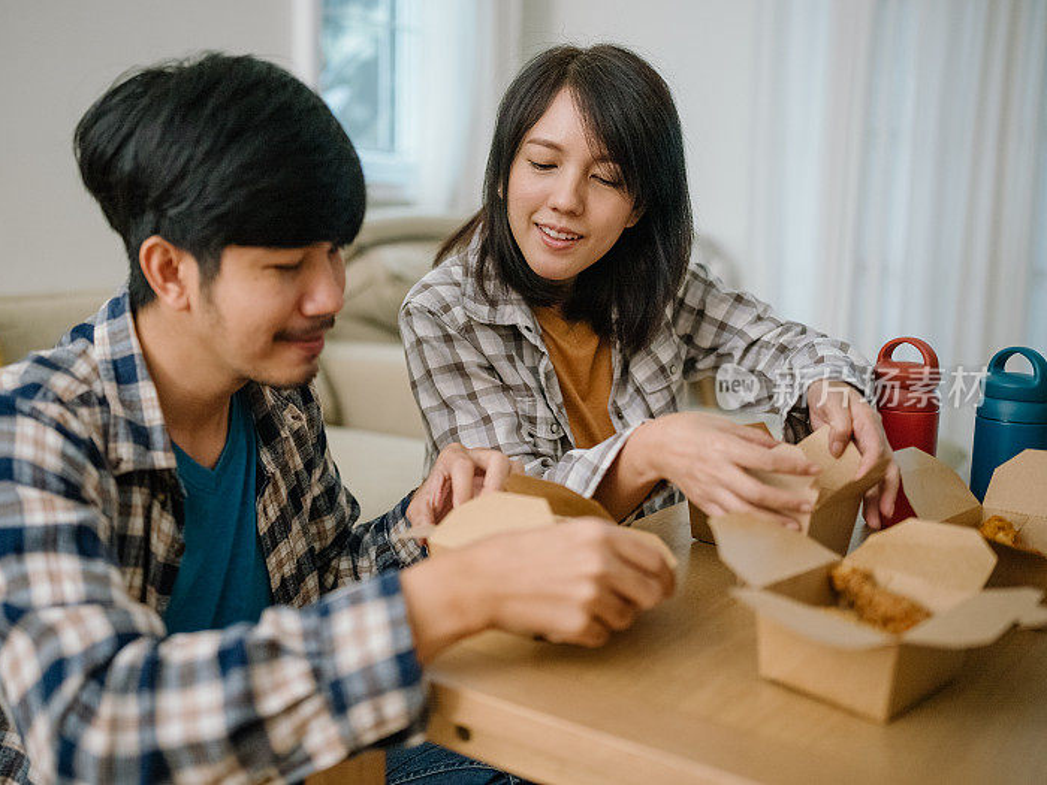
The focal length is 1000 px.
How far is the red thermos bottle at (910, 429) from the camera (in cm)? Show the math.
Edges: (898, 337), (914, 516)
Real size ≈ 26.0 cm
Apparent size = √((914 - 898)² + (516 - 337)²) = 180 px
Depth = focal length × real size / apparent size = 1000 × 26.0 / 180 = 144.4 cm
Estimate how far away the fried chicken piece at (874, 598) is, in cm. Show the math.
Edges: (830, 572), (915, 626)
Real size ≈ 7.3 cm
Apparent size = √((915 - 830)² + (626 - 572)²) = 101 px
Depth = focal length × real size / apparent size = 1000 × 7.3 / 101 = 72.3 cm
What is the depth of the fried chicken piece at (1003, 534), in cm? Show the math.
Edges: (978, 528), (1022, 542)
Real size ≈ 4.4 cm
Apparent size = √((1022 - 978)² + (542 - 528)²) = 46 px
Depth = focal length × real size / apparent size = 1000 × 4.4 / 46 = 95.7 cm
